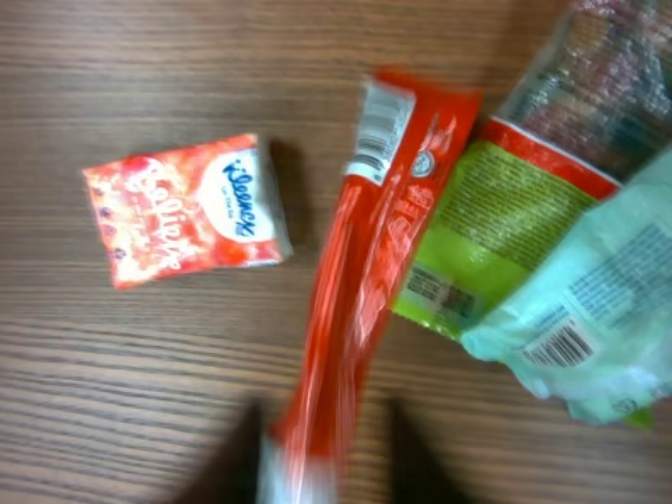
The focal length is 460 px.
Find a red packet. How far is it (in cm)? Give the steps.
Position in the image: (185, 203)
Endpoints: (100, 230), (277, 195)
Size in the image = √((277 - 100)² + (230 - 195)²) = 180 px
True size ≈ 7.2 cm
Distance = focal length × true size / size in the image = 460 × 7.2 / 180 = 18.4 cm
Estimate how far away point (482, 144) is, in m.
0.179
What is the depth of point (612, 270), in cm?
16.9
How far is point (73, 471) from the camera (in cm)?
24.6
